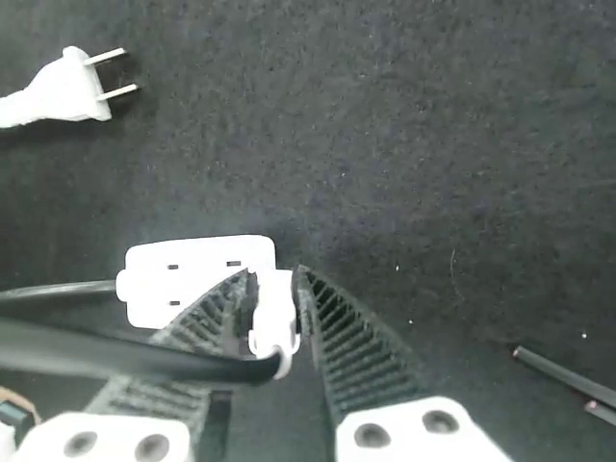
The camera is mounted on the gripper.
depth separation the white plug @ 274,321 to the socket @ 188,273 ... 34 mm
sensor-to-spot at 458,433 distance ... 74 mm
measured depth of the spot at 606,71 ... 136 mm
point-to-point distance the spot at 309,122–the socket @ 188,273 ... 66 mm
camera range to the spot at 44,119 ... 164 mm
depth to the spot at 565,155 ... 140 mm
